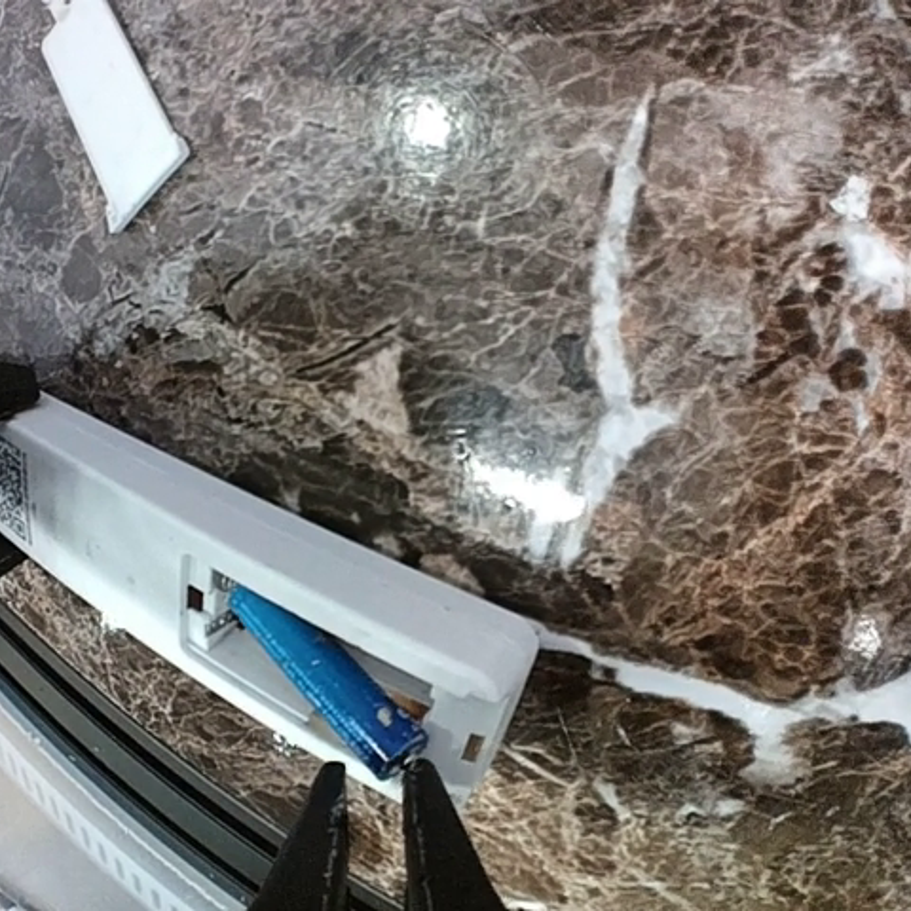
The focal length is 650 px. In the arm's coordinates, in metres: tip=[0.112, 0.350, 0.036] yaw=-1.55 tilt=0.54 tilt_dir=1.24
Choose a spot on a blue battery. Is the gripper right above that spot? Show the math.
Blue battery: at (376, 729)
Where the gripper would land: (375, 786)
Gap right in the image ≈ 0.000 m
Gap up in the image ≈ 0.012 m
Image right, in the arm's axes = (cos(yaw), sin(yaw)) = (cos(-1.55), sin(-1.55)) = (0.021, -1.000)
Image up, in the arm's axes = (-sin(yaw), cos(yaw)) = (1.000, 0.021)
Move = gap right · image right + gap up · image up = 0.000 · (0.021, -1.000) + 0.012 · (1.000, 0.021) = (0.012, 0.000) m
New position = tip + move = (0.112, 0.350) + (0.012, 0.000) = (0.124, 0.350) m
Length of the move = √(0.012² + 0.000²) = 0.012 m
Lined up (within 0.02 m)? 0.012 < 0.02, so yes
